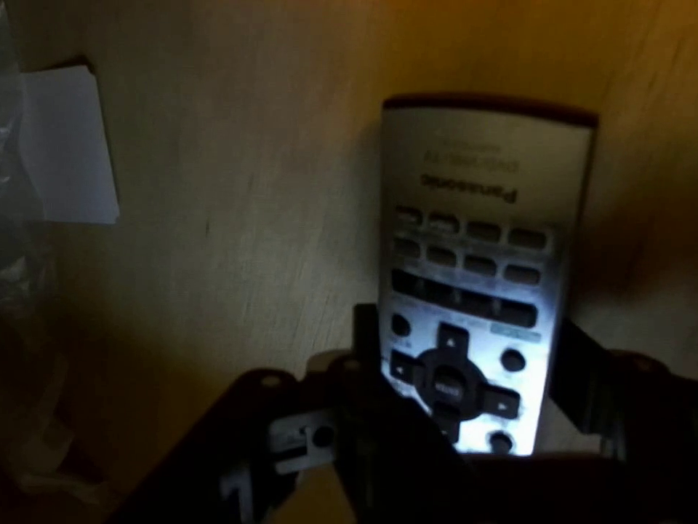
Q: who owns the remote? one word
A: Unknown
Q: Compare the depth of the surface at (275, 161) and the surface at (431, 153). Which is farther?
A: the surface at (275, 161)
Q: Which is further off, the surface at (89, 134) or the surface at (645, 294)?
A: the surface at (89, 134)
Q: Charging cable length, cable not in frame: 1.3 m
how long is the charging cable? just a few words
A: 1.3 m
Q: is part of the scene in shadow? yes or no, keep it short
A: Yes, parts are dark
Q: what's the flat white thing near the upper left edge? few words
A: Looks like white paper
